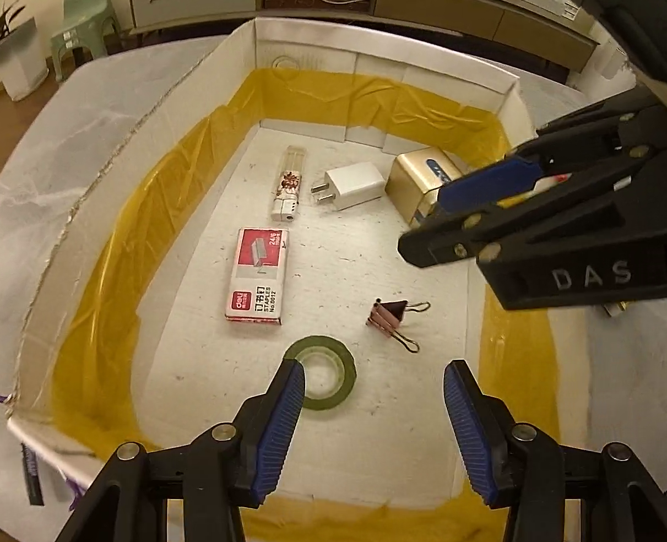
If you measured from the camera, would the spot at pixel 103,289 or the spot at pixel 411,178 be closer? Return JSON. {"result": "spot at pixel 103,289"}
Taking depth into account, what's the distance between the spot at pixel 262,325 and the spot at pixel 103,289 in mm? Return JSON. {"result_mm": 111}
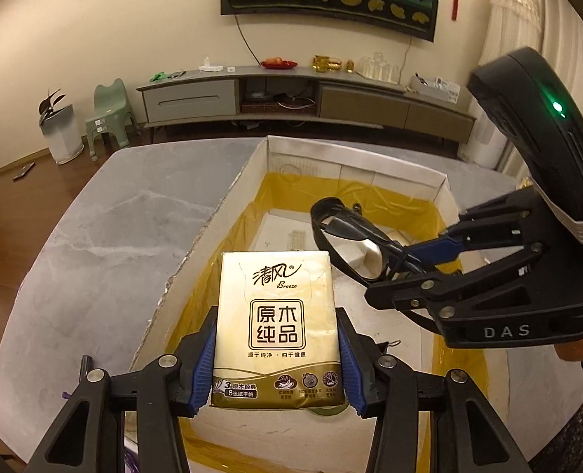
If you measured from the camera, would the gold tissue pack at 275,326 or the spot at pixel 144,157 be closer? Return JSON. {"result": "gold tissue pack at 275,326"}
Taking depth into account, what's the distance between the spot at pixel 144,157 and the gold tissue pack at 275,326 in mm? Return JSON. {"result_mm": 553}
